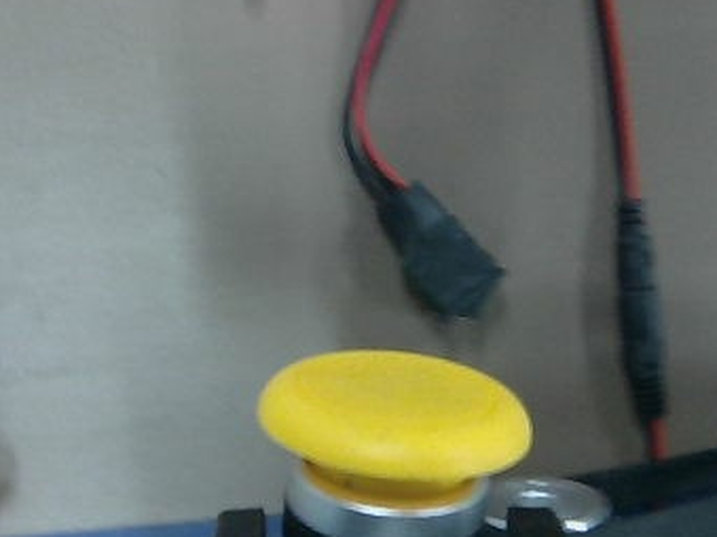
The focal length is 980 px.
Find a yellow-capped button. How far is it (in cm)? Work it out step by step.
Location: (409, 417)
Edges: (261, 398), (530, 434)
Apparent span = sqrt((530 - 261)**2 + (434 - 398)**2) = 271 px
Physical span ~ 3.9 cm
Depth = focal length * physical span / apparent span = 980 * 3.9 / 271 = 14.1 cm
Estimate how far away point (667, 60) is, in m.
0.268
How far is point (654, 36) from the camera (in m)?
0.267
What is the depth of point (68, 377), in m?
0.264
